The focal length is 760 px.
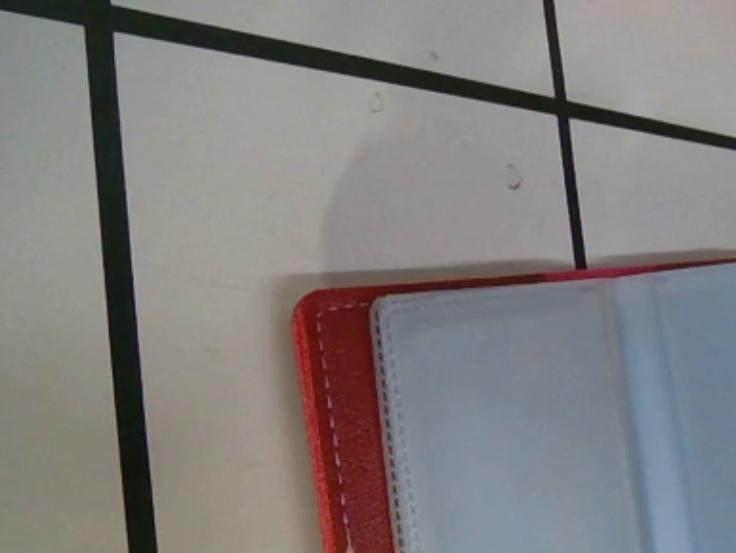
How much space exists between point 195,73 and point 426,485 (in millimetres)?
76

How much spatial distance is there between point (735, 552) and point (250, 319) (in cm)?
13.3

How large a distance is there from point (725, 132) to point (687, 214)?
0.115ft

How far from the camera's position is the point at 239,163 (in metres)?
0.12

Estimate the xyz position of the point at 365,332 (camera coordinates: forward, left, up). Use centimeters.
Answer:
(12.3, 0.0, -0.9)

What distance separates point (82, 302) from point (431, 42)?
0.08 meters

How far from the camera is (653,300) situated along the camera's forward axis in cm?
16.6

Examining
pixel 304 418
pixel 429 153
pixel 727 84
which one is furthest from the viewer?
pixel 727 84

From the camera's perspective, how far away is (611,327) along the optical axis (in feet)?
0.50

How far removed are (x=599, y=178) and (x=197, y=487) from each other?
0.376 feet

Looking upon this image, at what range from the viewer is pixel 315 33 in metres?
0.13

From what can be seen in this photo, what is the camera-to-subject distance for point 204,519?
10.8cm

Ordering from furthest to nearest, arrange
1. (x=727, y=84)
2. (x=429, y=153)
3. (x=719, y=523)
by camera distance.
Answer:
1. (x=727, y=84)
2. (x=719, y=523)
3. (x=429, y=153)

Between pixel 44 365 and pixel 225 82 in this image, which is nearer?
pixel 44 365

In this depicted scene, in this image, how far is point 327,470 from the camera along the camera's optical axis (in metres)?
0.12

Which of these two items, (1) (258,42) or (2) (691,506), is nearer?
(1) (258,42)

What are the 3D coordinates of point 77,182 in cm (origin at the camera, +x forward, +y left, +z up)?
(10.6, 3.9, 1.3)

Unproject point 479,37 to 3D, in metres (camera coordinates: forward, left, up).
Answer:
(0.157, -0.023, 0.049)

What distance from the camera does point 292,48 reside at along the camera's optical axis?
130 mm

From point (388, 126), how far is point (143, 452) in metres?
0.07

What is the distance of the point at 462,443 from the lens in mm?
132

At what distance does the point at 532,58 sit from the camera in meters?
0.17

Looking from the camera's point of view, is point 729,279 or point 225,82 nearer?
point 225,82
